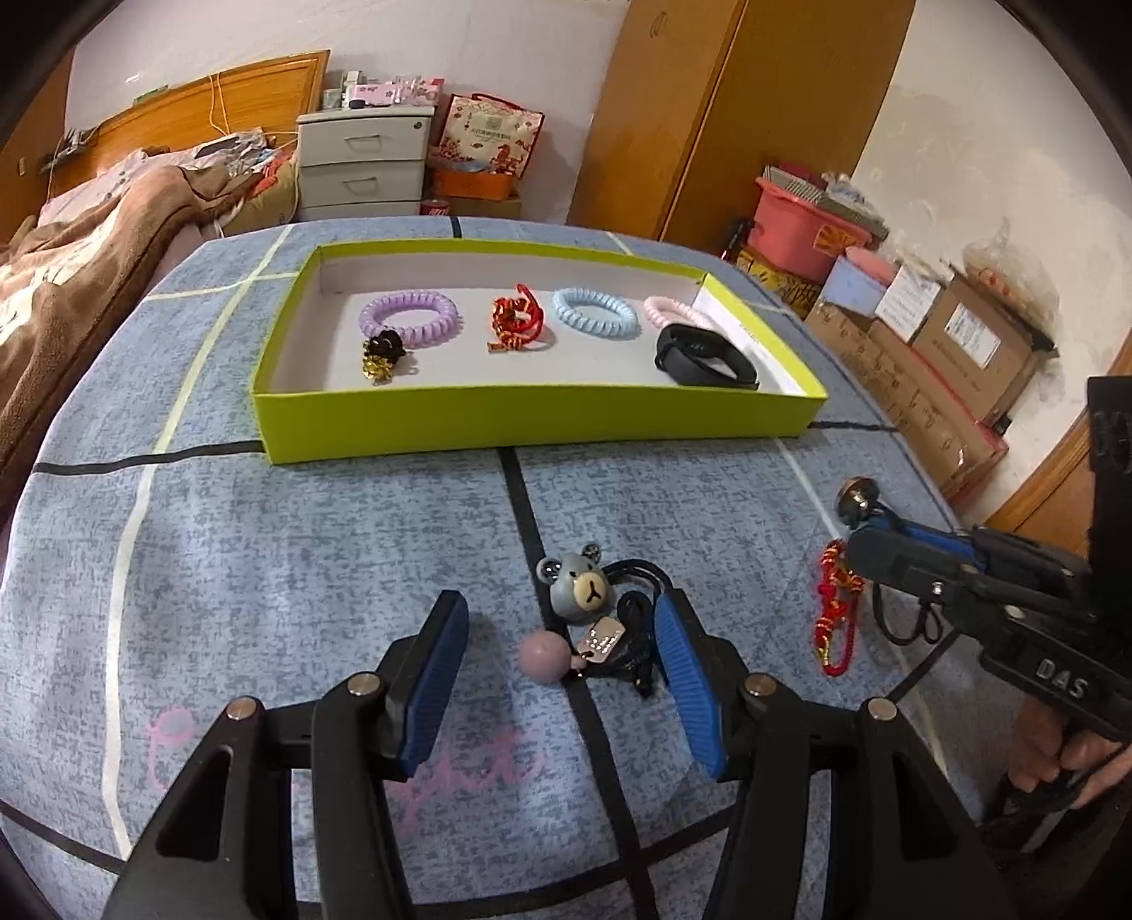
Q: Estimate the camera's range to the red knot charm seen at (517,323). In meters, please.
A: 0.219
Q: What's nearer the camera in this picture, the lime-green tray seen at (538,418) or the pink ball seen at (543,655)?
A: pink ball
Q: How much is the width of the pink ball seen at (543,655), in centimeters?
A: 1.5
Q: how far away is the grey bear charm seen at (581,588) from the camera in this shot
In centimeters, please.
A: 12.8
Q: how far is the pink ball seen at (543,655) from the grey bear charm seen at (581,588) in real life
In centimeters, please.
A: 2.4
